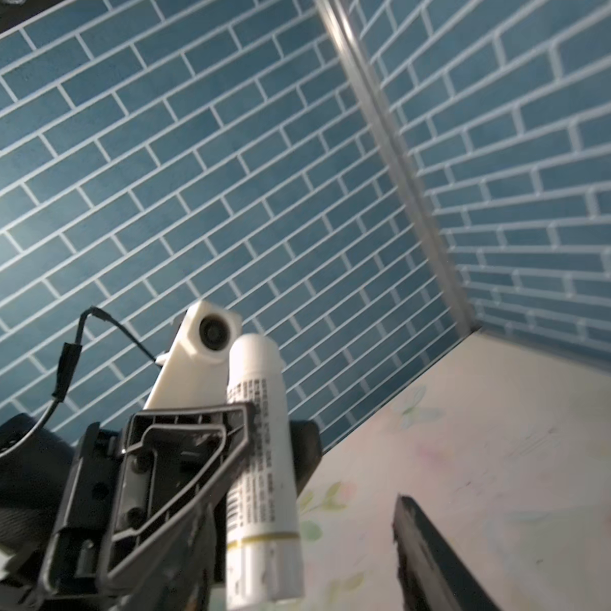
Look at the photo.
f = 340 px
How much does the wrist need to advance for the fingertips to be even with the white glue stick (inches)? Answer in JSON.
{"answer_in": 0.5}
how far sideways is the white glue stick from the tool tip
Answer in inches. Answer in JSON. Positive means right.
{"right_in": -0.4}
